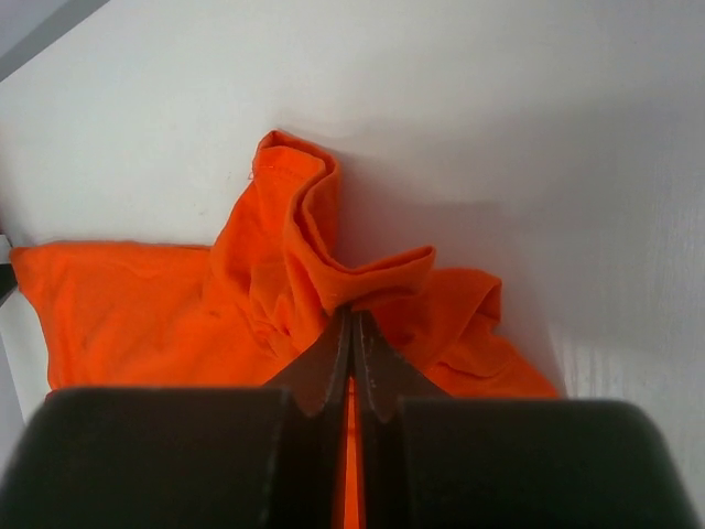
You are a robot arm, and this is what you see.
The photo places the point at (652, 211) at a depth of 13.4 cm.
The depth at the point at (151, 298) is 33.0 cm.
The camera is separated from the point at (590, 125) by 13.9 cm.
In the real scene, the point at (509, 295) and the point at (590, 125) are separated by 6.6 cm, point to point.
